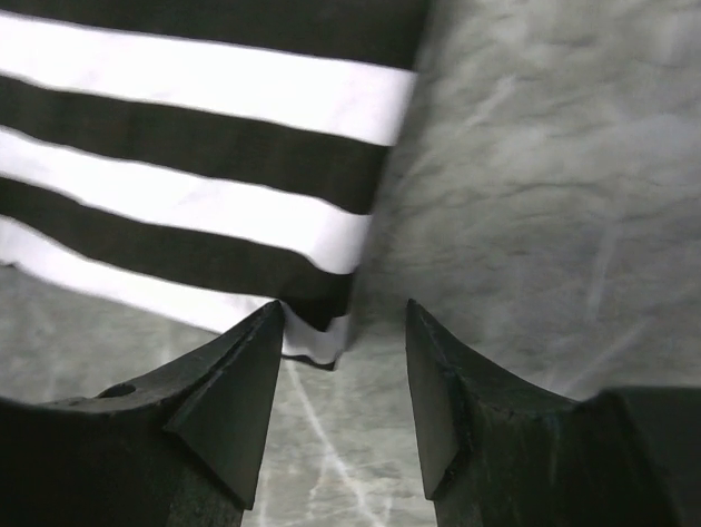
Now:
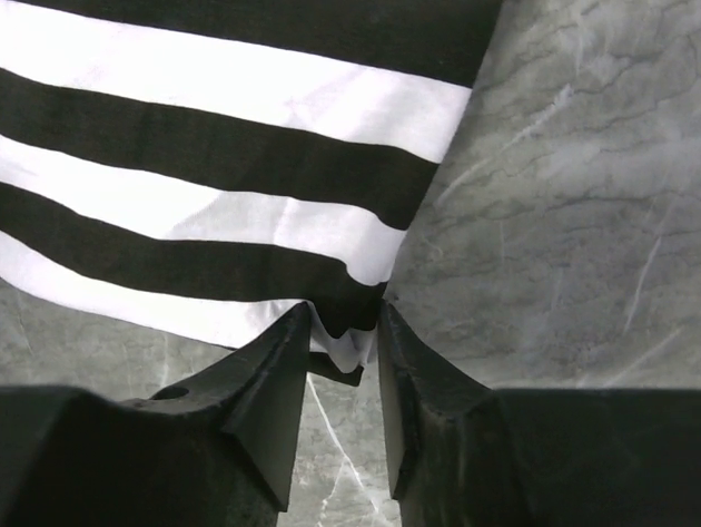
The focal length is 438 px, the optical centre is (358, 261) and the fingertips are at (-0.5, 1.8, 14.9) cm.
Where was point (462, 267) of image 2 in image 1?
[424, 256]
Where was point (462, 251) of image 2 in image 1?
[422, 240]
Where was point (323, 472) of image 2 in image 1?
[310, 461]
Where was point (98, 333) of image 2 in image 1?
[110, 320]
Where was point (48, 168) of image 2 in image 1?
[59, 162]
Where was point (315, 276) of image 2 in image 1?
[284, 265]
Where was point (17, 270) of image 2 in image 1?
[35, 256]
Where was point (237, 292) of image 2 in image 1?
[214, 281]
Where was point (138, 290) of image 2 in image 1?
[129, 271]
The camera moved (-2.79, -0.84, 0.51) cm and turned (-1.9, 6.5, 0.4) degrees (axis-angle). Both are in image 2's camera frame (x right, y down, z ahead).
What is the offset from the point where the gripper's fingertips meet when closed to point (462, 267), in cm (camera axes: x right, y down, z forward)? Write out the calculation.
In image 1: (424, 256)
Lens distortion: small
Corrected for the turn = (424, 256) rotated by (1.9, -6.5, -0.4) degrees = (374, 241)
Disparity in x = 374 - 462 = -88 px
Pixels from centre = 374 - 358 = 16 px
Depth = (focal length * move right - pixels from centre * move ahead) / disparity = (438 * (-2.79) - 16 * 0.51) / (-88) = (-1222.02 - 8.16) / (-88) = -1230.18 / (-88) = 14.0 cm
Right of the camera = (x - centre x) * depth / focal length = (462 - 358) * 14.0 / 438 = 3.3 cm
Down from the camera = (y - centre y) * depth / focal length = (267 - 261) * 14.0 / 438 = 0.2 cm
Offset = (right, down, depth) - fingertips = (3.3, 0.2, 14.0) - (-0.5, 1.8, 14.9) = (3.8, -1.6, -0.9) cm
Between the fingers? maybe
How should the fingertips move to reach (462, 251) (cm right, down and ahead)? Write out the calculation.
In image 1: (422, 240)
Lens distortion: small
Corrected for the turn = (422, 240) rotated by (1.9, -6.5, -0.4) degrees = (372, 225)
Disparity in x = 372 - 462 = -90 px
Pixels from centre = 372 - 358 = 14 px
Depth = (focal length * move right - pixels from centre * move ahead) / disparity = (438 * (-2.79) - 14 * 0.51) / (-90) = (-1222.02 - 7.14) / (-90) = -1229.16 / (-90) = 13.7 cm
Right of the camera = (x - centre x) * depth / focal length = (462 - 358) * 13.7 / 438 = 3.3 cm
Down from the camera = (y - centre y) * depth / focal length = (251 - 261) * 13.7 / 438 = -0.3 cm
Offset = (right, down, depth) - fingertips = (3.3, -0.3, 13.7) - (-0.5, 1.8, 14.9) = (3.8, -2.1, -1.2) cm
Between the fingers? no
